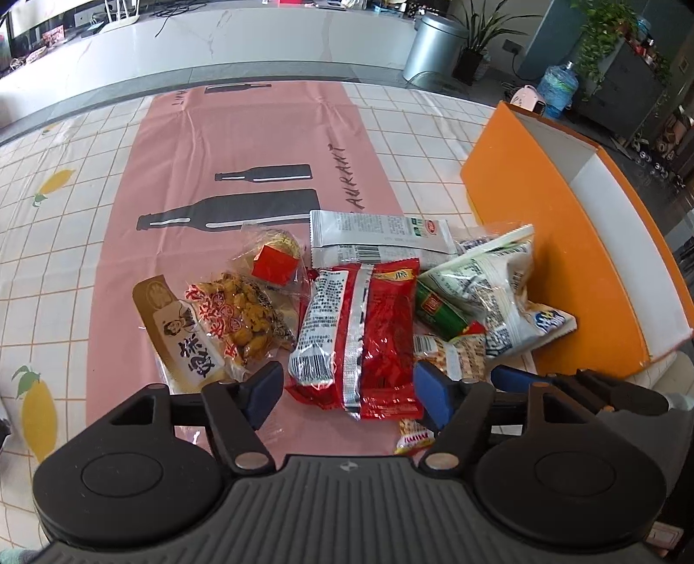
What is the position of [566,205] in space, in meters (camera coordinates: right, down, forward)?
(0.184, -0.072, 0.221)

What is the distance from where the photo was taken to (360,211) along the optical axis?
1.018ft

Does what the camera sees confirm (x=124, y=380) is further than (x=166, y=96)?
No

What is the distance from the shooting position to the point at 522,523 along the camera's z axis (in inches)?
1.49

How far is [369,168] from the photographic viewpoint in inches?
13.65

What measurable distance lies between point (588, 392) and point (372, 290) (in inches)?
6.20

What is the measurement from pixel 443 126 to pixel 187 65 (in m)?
1.44

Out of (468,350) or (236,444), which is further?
(468,350)

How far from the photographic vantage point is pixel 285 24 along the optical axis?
1.13 m

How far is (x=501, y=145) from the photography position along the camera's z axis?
0.29 m

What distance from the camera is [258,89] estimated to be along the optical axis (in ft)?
1.30

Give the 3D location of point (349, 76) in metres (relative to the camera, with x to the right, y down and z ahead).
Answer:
(0.007, -1.044, 1.330)

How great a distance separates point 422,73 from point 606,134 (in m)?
2.40

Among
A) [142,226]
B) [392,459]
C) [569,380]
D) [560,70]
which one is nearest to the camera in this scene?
[392,459]

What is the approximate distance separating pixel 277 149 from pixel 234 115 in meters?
0.10

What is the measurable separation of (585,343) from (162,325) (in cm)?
30.5

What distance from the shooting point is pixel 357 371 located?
18.2 centimetres

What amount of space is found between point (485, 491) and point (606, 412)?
140mm

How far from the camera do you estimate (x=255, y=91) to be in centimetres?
39.1

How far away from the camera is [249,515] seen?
0.04 metres

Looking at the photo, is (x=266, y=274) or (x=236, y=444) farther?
(x=266, y=274)

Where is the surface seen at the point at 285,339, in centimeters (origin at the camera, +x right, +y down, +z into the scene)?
(-4.3, 3.4, 21.9)

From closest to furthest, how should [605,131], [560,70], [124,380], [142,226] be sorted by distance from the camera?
1. [124,380]
2. [142,226]
3. [560,70]
4. [605,131]
